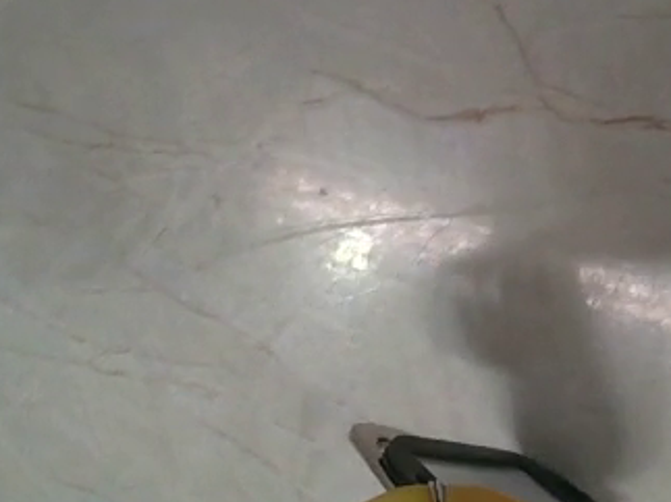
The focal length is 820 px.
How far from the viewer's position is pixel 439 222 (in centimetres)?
12.1

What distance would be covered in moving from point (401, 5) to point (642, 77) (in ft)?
0.11

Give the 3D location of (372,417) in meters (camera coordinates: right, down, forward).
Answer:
(0.007, 0.029, 0.143)

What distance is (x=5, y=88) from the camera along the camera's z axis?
138 mm

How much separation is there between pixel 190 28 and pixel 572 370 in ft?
0.25

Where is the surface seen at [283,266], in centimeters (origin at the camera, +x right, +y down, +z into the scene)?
(-0.8, 0.2, 13.5)

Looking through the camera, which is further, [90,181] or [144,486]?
[144,486]

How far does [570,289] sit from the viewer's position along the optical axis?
118 mm

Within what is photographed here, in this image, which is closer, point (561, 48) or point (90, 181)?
point (561, 48)

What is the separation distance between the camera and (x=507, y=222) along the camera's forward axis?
0.12 metres

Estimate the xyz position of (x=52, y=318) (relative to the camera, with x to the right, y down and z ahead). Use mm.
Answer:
(-52, 13, 159)

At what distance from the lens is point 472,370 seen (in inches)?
5.15

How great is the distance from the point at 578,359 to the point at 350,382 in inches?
1.55

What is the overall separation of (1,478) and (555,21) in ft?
0.50

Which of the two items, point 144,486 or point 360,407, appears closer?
point 360,407

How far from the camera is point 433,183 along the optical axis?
0.12 m

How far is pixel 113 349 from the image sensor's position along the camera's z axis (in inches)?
6.18

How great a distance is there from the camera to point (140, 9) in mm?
123

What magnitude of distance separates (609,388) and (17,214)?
0.10 metres

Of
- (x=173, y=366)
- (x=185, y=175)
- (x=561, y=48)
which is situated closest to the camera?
(x=561, y=48)

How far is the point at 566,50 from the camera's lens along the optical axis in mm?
103

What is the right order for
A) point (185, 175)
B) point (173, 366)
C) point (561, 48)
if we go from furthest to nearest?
point (173, 366) > point (185, 175) > point (561, 48)

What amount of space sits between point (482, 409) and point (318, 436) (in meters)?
0.03
